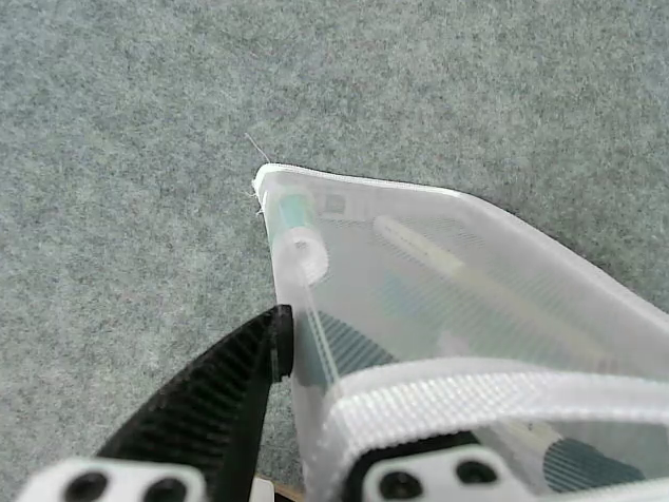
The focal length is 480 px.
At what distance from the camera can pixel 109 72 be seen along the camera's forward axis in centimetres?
25.6

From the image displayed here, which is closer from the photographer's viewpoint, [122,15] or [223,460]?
[223,460]

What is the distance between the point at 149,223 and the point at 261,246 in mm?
62

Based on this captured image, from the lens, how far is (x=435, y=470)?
7.3 centimetres

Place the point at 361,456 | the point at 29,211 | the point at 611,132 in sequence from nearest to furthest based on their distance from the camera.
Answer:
the point at 361,456
the point at 29,211
the point at 611,132

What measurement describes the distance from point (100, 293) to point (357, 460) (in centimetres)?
22.3

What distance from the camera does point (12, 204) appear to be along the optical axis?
25.1 centimetres

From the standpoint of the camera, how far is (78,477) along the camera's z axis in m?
0.069

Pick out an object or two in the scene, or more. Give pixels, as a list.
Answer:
- pouch (450, 283)

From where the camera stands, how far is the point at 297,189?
26.5 centimetres

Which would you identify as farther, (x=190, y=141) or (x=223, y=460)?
(x=190, y=141)

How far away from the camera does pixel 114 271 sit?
25.9cm

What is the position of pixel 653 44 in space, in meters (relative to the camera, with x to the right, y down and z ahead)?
(0.201, -0.130, 0.305)

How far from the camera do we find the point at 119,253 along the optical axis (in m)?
0.260

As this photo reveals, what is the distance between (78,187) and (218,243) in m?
0.080

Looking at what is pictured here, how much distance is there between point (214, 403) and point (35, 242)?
21.3 cm

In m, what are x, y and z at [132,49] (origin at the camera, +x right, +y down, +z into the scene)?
(-0.109, -0.109, 0.257)

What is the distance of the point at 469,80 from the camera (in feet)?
0.941
